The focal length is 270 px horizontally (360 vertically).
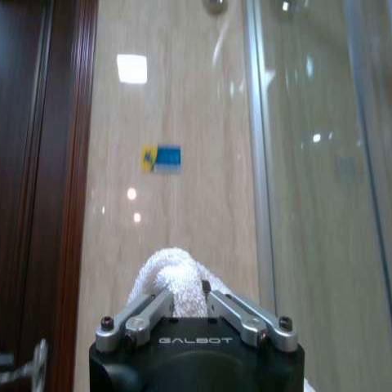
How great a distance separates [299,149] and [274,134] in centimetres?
10.4

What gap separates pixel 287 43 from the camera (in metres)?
0.918

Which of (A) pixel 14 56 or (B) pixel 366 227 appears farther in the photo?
(A) pixel 14 56

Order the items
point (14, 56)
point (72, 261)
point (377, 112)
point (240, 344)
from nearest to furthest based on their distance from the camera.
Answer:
point (240, 344)
point (377, 112)
point (72, 261)
point (14, 56)

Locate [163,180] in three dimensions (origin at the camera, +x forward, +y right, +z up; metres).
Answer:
(0.818, -0.102, 0.035)

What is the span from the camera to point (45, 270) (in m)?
0.792

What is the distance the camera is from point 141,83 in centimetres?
87.5

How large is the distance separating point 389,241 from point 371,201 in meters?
0.058

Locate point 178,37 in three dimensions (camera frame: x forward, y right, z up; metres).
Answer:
(0.940, -0.065, 0.422)

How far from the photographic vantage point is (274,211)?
0.819 meters

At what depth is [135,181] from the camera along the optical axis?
803 millimetres

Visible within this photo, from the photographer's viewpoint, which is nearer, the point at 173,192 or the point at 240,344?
the point at 240,344

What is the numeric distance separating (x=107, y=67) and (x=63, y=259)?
1.603 ft

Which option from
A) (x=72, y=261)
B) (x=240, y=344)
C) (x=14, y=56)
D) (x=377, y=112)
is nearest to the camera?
(x=240, y=344)

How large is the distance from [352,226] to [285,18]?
0.659m

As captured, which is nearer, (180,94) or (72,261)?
(72,261)

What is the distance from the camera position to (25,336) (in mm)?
751

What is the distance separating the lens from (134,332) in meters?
0.127

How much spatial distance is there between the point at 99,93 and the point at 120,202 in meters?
0.285

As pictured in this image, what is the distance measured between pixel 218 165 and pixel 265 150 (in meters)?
0.155

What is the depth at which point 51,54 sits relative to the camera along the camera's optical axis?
2.933 ft

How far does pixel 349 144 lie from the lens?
538 millimetres

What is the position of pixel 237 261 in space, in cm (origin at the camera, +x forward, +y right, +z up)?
(79.9, 12.0, -14.7)
